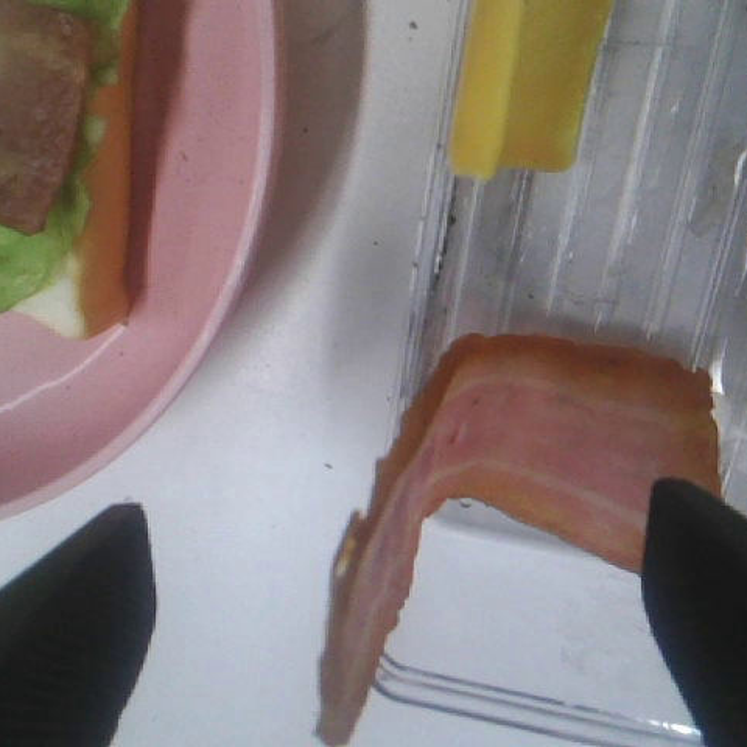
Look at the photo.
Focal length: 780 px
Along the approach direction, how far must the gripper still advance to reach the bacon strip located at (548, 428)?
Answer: Along where the gripper points, the separation between its tips and the bacon strip located at (548, 428) is 1.6 inches.
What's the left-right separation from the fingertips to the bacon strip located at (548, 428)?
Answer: Relative to the jaws, the side-to-side position of the bacon strip located at (548, 428) is 1.3 inches to the right.
